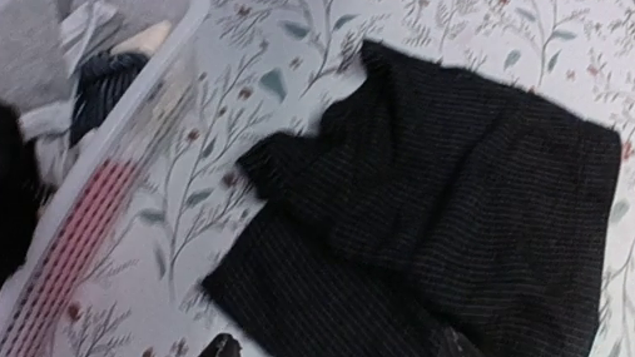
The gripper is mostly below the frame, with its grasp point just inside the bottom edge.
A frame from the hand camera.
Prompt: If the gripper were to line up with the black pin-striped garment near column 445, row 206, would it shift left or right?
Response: right

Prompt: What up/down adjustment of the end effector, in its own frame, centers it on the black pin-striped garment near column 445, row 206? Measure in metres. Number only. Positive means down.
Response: 0.069

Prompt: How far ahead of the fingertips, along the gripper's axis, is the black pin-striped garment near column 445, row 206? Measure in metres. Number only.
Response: 0.163

